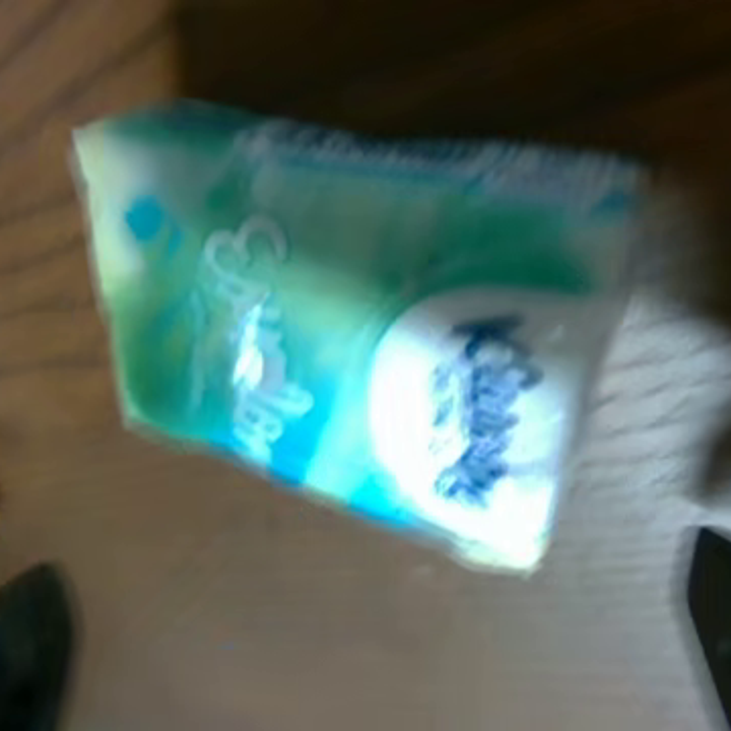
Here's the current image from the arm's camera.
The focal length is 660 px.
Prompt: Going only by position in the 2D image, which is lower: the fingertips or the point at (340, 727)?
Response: the point at (340, 727)

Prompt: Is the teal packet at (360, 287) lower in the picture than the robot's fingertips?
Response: no

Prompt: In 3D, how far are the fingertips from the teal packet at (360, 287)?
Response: 2 in

